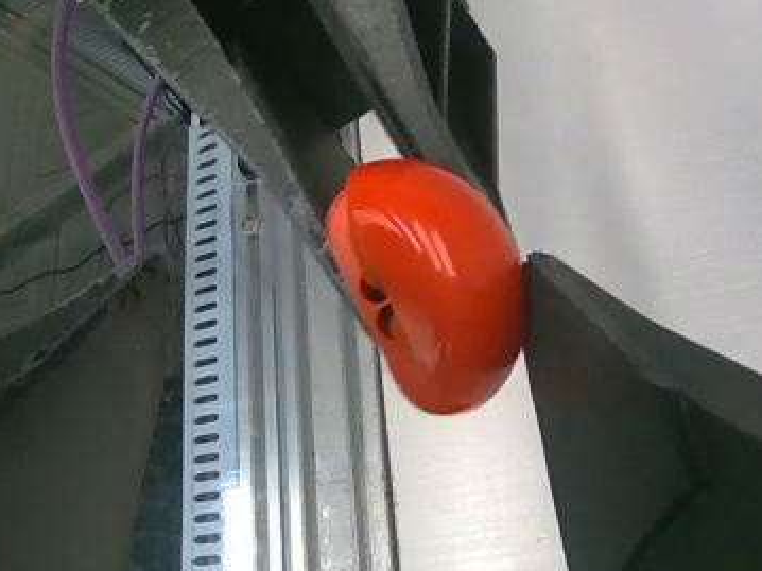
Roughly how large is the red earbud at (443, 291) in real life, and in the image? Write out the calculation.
True size: about 4.6 cm
Opposite edges: (380, 164), (494, 392)
Size in the image = sqrt((494 - 380)^2 + (392 - 164)^2) = 255 px
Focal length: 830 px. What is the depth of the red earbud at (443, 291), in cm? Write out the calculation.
Depth = focal length * true size / size in the image = 830 * 4.6 / 255 = 15.0 cm
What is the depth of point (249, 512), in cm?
44.3
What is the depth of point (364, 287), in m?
0.160
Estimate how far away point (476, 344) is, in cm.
14.2
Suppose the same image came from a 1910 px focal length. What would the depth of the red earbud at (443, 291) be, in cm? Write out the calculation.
Depth = focal length * true size / size in the image = 1910 * 4.6 / 255 = 34.5 cm
